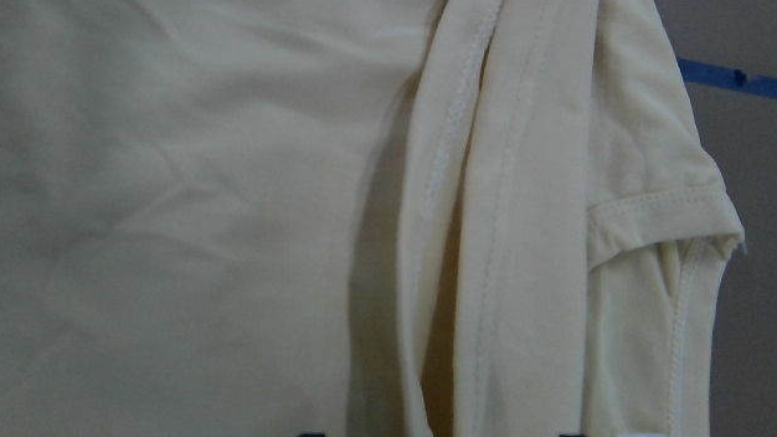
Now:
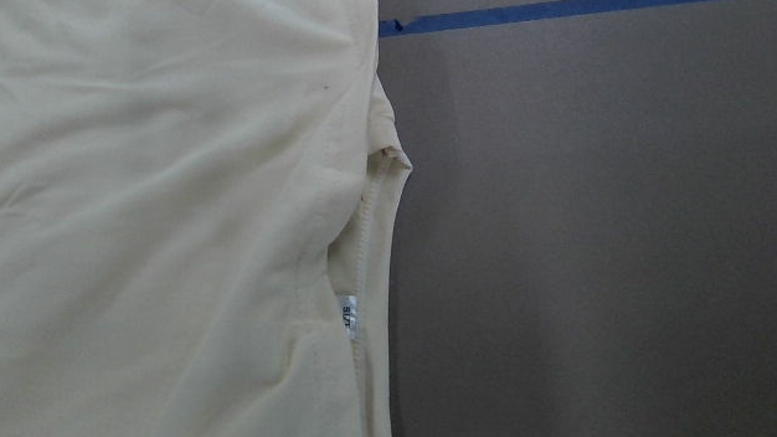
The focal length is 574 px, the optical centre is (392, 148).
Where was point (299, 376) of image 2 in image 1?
out of view
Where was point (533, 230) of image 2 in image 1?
out of view
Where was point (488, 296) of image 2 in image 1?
out of view
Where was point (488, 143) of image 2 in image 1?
out of view
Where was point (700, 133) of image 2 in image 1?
out of view
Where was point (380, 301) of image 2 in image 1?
out of view
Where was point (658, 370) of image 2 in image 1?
out of view
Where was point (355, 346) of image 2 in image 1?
out of view
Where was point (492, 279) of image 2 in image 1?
out of view
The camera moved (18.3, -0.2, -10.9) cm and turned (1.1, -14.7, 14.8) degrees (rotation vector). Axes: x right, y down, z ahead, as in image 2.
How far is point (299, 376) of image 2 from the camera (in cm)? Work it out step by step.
In image 1: out of view, so can't triangulate
Depth ≈ 25.9 cm
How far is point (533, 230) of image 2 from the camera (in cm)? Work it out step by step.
In image 1: out of view, so can't triangulate
Depth ≈ 27.7 cm
